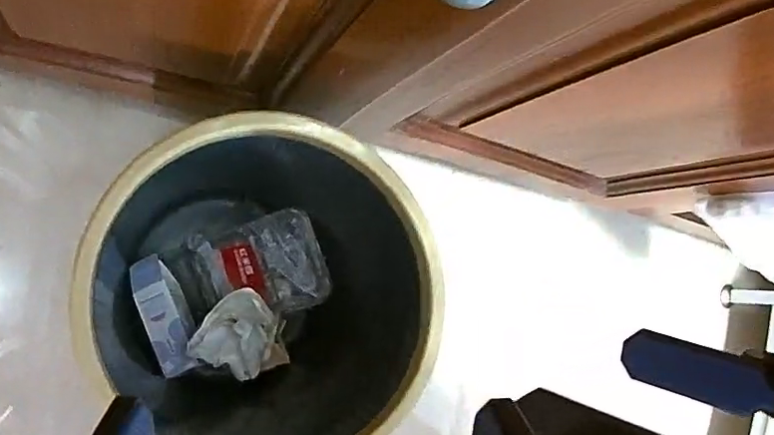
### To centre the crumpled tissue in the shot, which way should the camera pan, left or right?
Left

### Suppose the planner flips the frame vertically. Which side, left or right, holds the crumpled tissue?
Left

